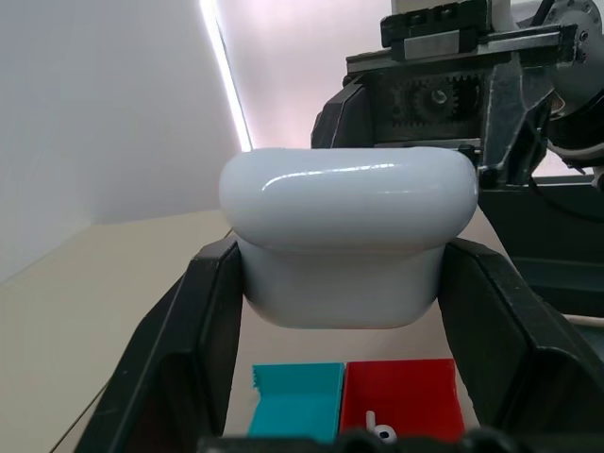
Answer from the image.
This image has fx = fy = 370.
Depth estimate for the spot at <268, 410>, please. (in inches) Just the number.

10.9

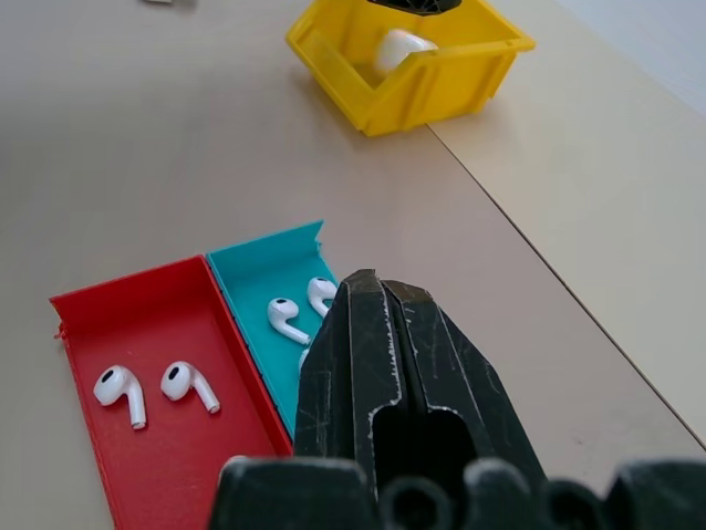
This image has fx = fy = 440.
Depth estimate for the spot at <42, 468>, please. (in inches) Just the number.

7.2

